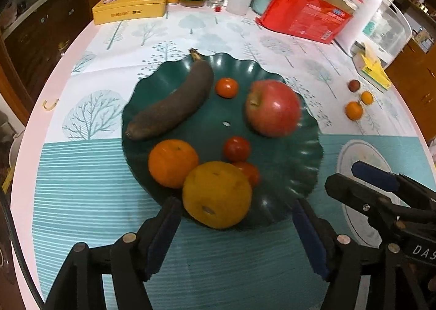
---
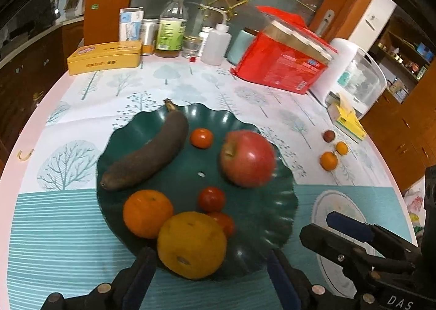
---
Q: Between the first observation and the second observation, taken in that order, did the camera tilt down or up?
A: Up.
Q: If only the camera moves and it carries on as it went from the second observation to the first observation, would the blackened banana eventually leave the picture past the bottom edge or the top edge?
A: The top edge.
